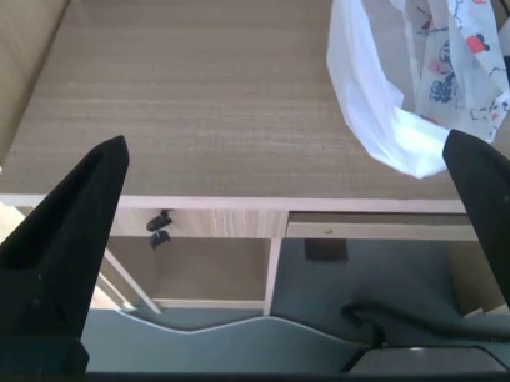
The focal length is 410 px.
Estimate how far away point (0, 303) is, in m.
0.073
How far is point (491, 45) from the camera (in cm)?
44.8
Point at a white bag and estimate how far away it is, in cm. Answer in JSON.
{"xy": [414, 55], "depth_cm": 52.8}
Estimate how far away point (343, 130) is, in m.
0.467
